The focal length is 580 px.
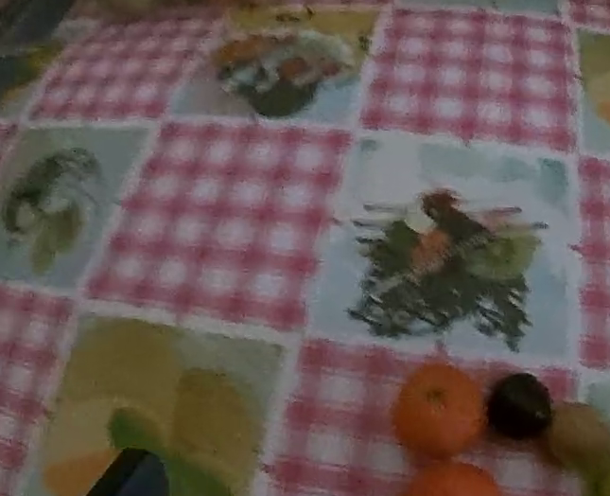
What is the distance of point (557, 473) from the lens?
0.673ft

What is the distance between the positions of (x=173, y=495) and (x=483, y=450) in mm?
132

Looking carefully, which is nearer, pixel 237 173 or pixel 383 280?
pixel 383 280

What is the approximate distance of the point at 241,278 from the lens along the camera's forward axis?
0.282 meters

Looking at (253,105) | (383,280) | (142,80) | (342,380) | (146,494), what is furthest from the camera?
(142,80)

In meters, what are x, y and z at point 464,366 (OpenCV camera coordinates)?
(0.068, 0.051, 0.238)

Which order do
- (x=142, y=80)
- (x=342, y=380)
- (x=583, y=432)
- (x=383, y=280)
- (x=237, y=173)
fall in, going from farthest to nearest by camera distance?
(x=142, y=80), (x=237, y=173), (x=383, y=280), (x=342, y=380), (x=583, y=432)

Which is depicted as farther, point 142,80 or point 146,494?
point 142,80

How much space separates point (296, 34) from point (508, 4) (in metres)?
0.150

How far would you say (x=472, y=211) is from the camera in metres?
0.280

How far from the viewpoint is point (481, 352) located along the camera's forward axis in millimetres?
240

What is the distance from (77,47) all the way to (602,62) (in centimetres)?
38.6

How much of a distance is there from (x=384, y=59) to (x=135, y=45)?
188 mm

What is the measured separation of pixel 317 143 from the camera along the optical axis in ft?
1.050

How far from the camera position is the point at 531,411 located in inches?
8.03

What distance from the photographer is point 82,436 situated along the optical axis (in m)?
0.250

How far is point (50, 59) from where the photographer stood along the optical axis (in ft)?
1.392

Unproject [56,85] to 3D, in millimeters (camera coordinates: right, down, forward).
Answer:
(-190, -122, 399)

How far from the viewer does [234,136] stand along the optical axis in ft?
1.095

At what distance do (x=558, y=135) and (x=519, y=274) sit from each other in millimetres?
94

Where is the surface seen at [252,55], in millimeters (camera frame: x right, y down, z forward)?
(-38, -126, 370)

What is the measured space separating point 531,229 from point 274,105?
0.166 metres

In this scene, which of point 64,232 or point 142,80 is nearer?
point 64,232
